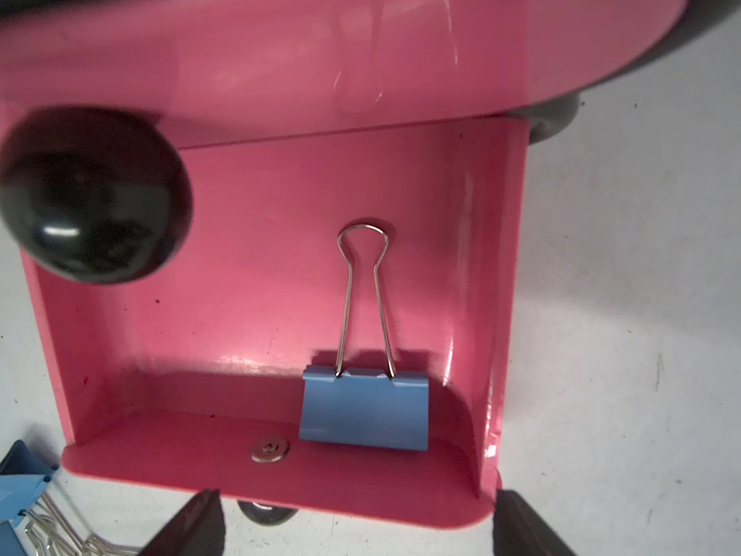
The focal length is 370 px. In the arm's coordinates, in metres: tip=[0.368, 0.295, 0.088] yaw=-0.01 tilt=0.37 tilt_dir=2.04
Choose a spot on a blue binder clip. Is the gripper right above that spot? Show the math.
Blue binder clip: pixel (361, 406)
Going straight down, the gripper lands at: (384, 419)
Error right in the image ≈ -0.010 m
Error up in the image ≈ 0.004 m
Image right, in the arm's axes = (cos(yaw), sin(yaw)) = (cos(-0.01), sin(-0.01)) = (1.000, -0.010)
Image up, in the arm's axes = (-sin(yaw), cos(yaw)) = (0.010, 1.000)
Move = error right × image right + error up × image up = -0.010 × (1.000, -0.010) + 0.004 × (0.010, 1.000) = (-0.010, 0.004) m
Target = tip + move = (0.368, 0.295) + (-0.010, 0.004) = (0.358, 0.299) m
Length of the move = √((-0.010)² + 0.004²) = 0.011 m
Lined up (within 0.02 m)? 0.011 < 0.02, so yes
